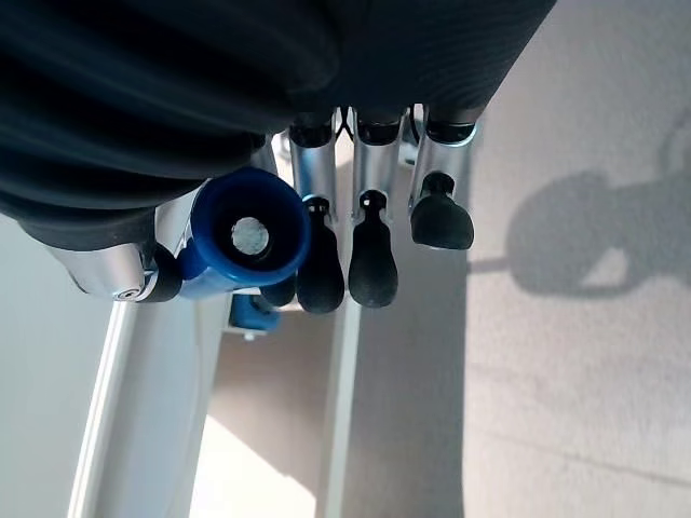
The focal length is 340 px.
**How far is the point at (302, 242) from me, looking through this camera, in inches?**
Approximately 3.4 inches.

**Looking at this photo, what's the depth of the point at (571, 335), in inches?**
15.7 inches, roughly.

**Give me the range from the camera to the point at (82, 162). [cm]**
Maybe 5.1 centimeters.

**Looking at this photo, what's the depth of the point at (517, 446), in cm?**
That's 41.7 centimeters.

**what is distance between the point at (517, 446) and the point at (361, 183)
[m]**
About 0.422 meters, straight-line.

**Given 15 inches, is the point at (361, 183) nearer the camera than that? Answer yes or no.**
Yes.

